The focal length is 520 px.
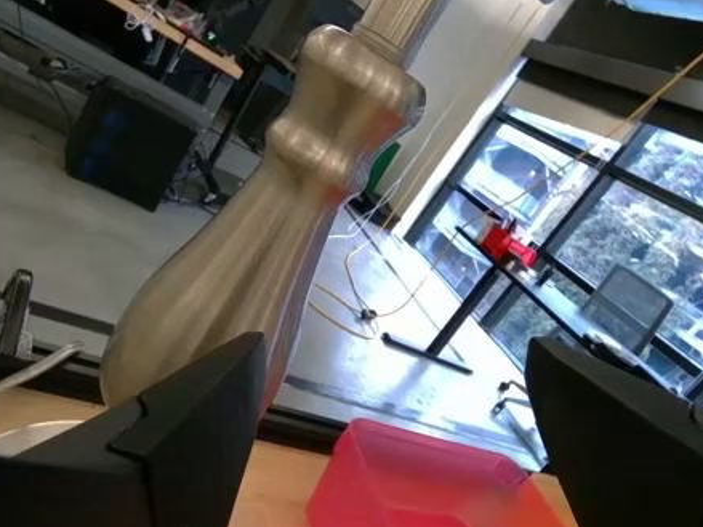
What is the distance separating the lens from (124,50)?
250.2 centimetres

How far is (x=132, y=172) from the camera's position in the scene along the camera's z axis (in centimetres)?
249.5

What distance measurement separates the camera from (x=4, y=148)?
7.454 ft

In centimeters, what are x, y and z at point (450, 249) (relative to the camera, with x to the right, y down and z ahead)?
(91.8, -13.2, 482.9)

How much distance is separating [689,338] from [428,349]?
1681 mm

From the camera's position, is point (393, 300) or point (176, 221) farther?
point (393, 300)

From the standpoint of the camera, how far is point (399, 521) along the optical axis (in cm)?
37.9

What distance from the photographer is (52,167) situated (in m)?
2.371

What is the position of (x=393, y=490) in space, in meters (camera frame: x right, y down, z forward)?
(0.030, 0.166, 0.377)

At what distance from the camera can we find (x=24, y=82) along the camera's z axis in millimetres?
2860

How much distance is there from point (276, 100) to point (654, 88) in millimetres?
2728

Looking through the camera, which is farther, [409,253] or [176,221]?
[409,253]

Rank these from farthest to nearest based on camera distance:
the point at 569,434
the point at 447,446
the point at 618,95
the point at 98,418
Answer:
the point at 618,95, the point at 447,446, the point at 569,434, the point at 98,418

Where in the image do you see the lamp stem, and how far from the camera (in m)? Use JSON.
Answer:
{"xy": [269, 247], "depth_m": 0.160}

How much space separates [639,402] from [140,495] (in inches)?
2.66

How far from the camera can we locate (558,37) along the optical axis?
4611 millimetres

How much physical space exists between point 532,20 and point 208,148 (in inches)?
129.15

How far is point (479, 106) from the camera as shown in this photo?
4.938 meters
